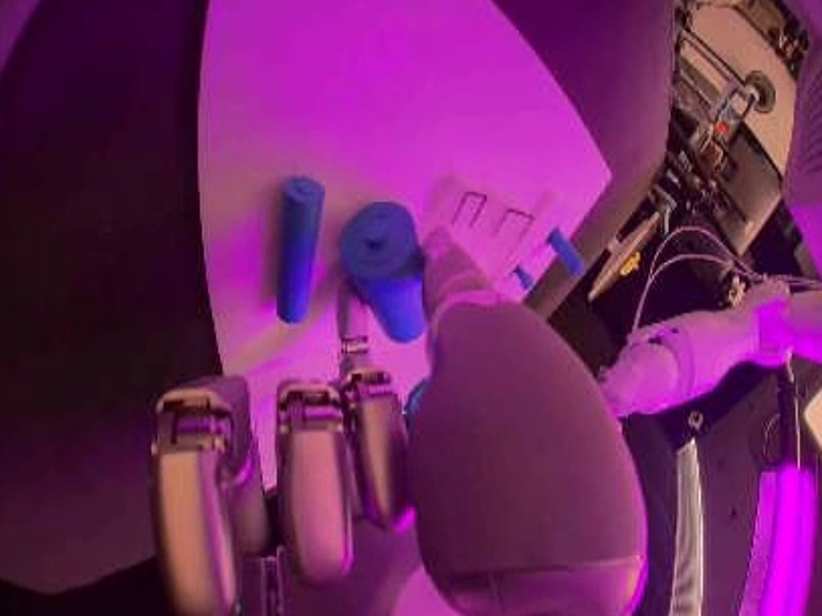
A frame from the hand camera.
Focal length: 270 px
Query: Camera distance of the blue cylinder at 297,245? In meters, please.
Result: 0.085 m.
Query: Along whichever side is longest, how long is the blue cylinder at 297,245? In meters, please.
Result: 0.048 m.
